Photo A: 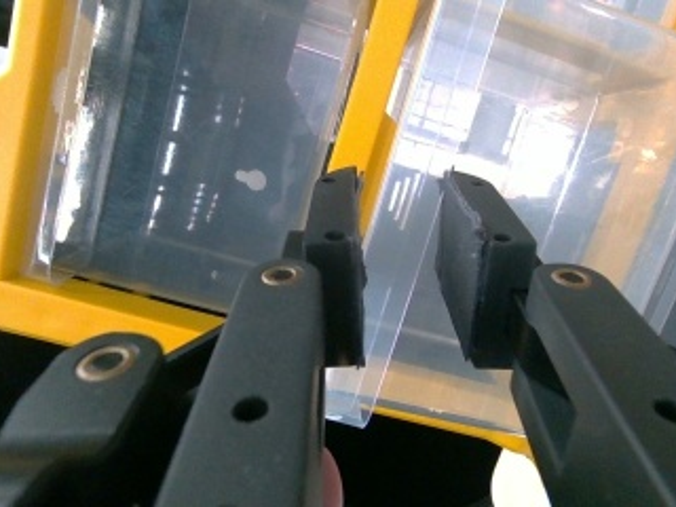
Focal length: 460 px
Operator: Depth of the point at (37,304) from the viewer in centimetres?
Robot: 14.2 cm
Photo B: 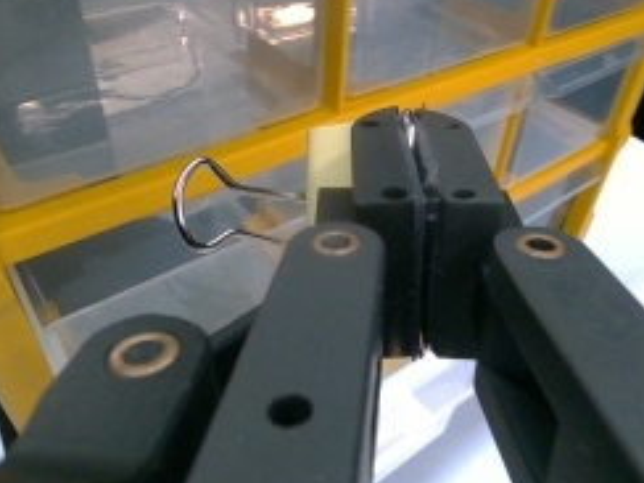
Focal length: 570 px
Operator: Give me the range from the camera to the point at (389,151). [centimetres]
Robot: 10.5 cm
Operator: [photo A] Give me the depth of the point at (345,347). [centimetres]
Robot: 9.2 cm
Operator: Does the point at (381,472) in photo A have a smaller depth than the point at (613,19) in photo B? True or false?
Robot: false
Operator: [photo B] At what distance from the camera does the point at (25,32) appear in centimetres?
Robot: 14.2 cm
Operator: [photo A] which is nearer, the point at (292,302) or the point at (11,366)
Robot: the point at (292,302)
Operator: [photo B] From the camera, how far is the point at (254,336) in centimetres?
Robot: 6.5 cm
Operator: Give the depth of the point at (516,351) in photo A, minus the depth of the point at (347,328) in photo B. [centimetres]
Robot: 2.3 cm
